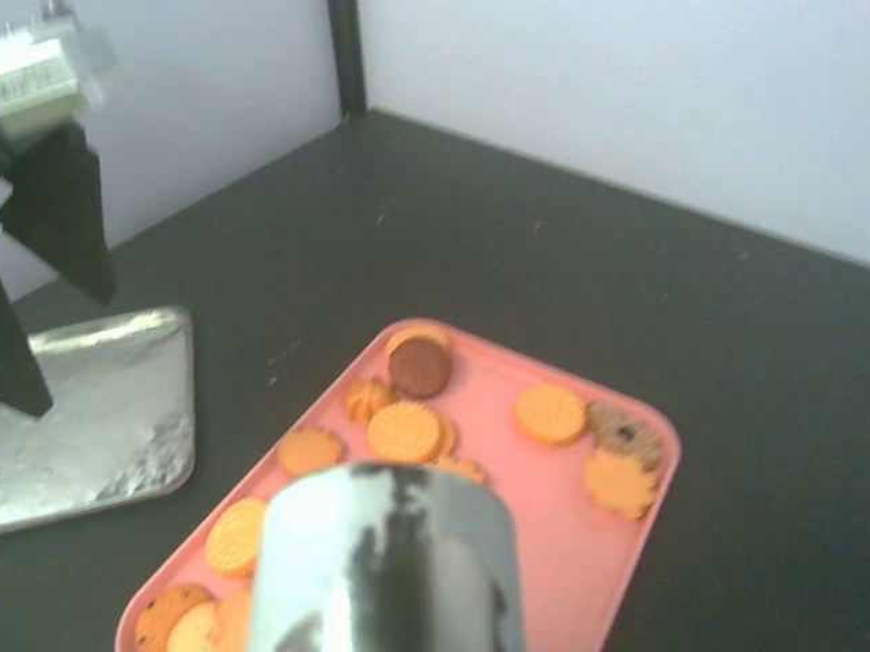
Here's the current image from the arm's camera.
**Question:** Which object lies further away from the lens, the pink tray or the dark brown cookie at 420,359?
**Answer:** The dark brown cookie

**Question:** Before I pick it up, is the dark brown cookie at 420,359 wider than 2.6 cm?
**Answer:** Yep

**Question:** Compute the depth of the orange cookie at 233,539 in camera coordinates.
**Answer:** 33.9 cm

